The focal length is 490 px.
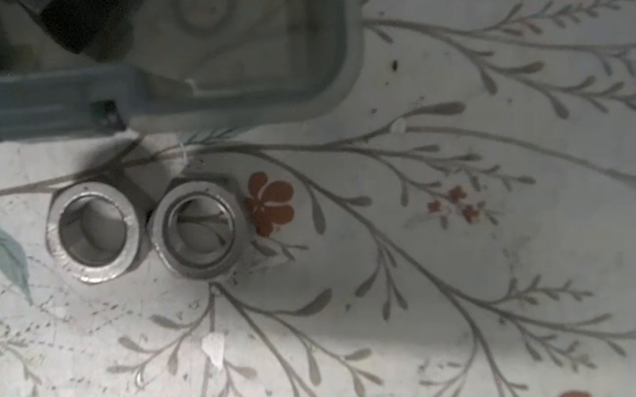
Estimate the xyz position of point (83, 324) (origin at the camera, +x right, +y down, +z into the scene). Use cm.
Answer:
(-6.5, 3.3, 12.6)

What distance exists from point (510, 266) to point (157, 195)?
0.09 metres

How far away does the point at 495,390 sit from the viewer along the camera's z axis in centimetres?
13.9

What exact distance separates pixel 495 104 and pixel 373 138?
31 millimetres

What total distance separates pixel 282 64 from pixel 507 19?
5.5cm

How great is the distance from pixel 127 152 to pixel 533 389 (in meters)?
0.12

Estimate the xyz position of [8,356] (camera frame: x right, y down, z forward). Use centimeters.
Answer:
(-8.7, 4.2, 12.5)

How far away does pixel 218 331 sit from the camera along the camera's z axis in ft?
0.42

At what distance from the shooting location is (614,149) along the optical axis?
13.3cm

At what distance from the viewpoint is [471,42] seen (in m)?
0.13

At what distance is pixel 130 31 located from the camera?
11.5cm

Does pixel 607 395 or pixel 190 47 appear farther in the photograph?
pixel 607 395

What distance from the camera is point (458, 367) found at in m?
0.14

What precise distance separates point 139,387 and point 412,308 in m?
0.08

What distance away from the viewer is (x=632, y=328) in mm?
140

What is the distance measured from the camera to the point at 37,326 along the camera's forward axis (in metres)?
0.12

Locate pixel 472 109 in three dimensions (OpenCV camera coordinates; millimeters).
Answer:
(37, -21, 128)

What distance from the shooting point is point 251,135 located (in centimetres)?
12.3

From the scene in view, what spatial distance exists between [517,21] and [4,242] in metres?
0.14
